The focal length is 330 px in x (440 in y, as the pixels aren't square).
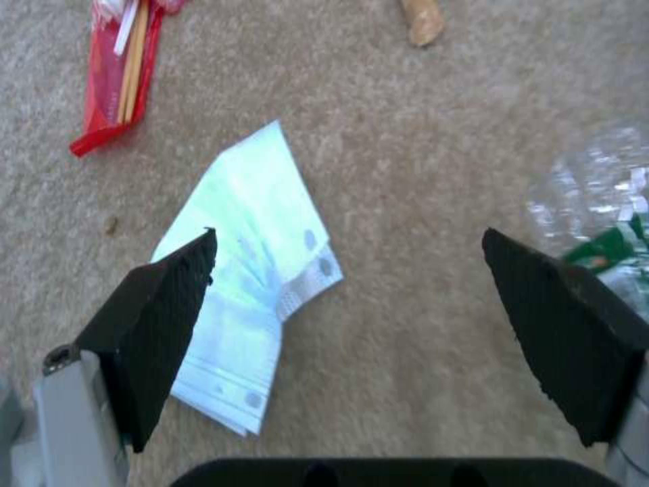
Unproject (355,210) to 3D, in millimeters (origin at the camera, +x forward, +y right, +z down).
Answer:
(221, 21, -15)

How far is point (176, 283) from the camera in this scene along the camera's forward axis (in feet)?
0.317

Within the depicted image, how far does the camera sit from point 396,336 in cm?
19.1

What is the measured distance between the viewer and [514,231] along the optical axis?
201 millimetres

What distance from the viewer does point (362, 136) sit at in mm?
241

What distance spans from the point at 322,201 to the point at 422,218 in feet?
0.220

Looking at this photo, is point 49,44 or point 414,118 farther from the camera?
point 49,44

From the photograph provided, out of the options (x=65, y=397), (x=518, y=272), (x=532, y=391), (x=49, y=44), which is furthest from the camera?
(x=49, y=44)

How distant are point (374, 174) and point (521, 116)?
11.1 centimetres

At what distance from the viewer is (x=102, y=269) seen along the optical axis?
22.9 cm

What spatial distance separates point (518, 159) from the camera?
0.724 feet

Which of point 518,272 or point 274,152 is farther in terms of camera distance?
point 274,152

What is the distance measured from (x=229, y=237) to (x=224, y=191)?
24mm

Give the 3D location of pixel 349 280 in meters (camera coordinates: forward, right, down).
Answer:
(0.205, 0.016, 0.018)

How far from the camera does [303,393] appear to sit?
18.6 centimetres

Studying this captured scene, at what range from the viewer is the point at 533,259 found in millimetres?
99

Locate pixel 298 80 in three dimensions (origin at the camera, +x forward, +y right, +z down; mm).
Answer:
(266, -21, -98)

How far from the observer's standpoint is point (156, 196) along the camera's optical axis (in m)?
0.243

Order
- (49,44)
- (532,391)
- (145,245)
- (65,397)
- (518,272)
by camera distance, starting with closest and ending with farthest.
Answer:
(65,397), (518,272), (532,391), (145,245), (49,44)

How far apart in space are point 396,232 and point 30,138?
12.27 inches

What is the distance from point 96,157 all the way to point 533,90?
33.8 centimetres

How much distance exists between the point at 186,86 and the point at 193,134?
0.133 feet

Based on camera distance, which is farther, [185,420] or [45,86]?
[45,86]
